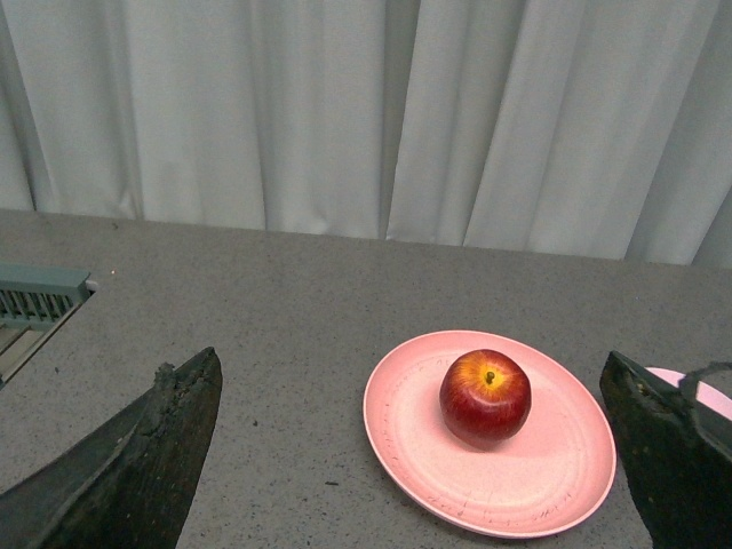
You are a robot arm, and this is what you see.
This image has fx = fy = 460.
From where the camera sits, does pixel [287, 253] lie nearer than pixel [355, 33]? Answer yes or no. No.
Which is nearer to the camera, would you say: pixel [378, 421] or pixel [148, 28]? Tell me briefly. Pixel [378, 421] is nearer the lens.
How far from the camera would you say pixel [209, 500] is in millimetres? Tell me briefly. Somewhere near 364 millimeters.
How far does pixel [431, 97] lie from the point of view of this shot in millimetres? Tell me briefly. The depth is 611 millimeters.
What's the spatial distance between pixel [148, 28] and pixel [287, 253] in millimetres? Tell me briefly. Looks like 355 millimeters.
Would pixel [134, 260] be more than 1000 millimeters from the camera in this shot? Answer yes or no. No.
